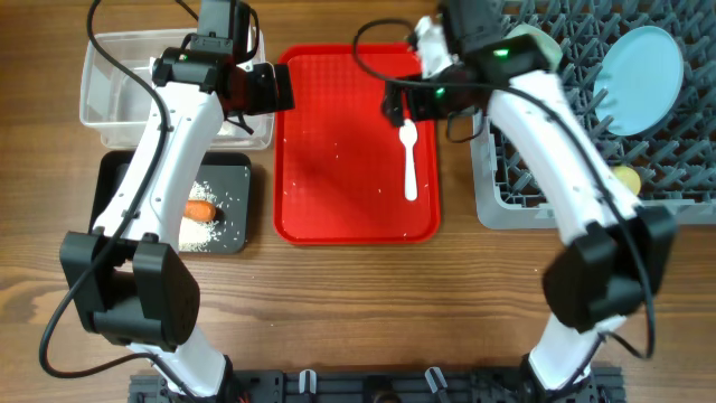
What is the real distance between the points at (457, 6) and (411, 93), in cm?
14.0
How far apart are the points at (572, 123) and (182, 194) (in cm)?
38.4
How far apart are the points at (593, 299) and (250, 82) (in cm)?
47.9
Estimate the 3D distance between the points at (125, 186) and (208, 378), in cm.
30.0
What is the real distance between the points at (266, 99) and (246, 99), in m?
0.05
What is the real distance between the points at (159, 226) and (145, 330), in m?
0.10
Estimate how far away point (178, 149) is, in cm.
48.5
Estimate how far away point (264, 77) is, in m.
0.71
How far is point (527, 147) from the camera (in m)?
0.52
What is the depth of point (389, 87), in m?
0.71
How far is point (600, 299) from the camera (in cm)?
46.7
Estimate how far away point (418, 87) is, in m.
0.70
